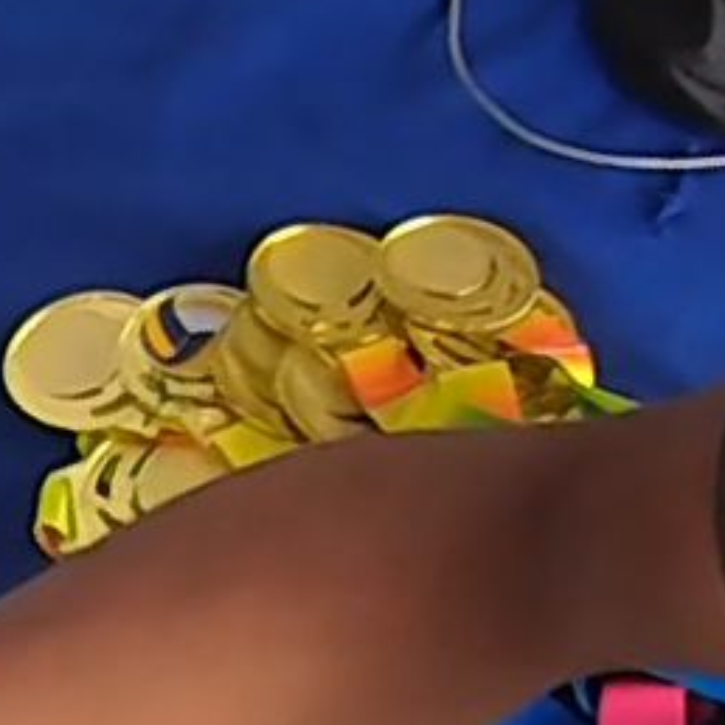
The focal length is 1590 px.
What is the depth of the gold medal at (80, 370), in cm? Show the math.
Opposite edges: (78, 294), (78, 433)
True span ≈ 5.3 cm
Apparent span = 433 - 294 = 139 px
Depth = focal length · true span / apparent span = 1590 · 5.3 / 139 = 60.6 cm
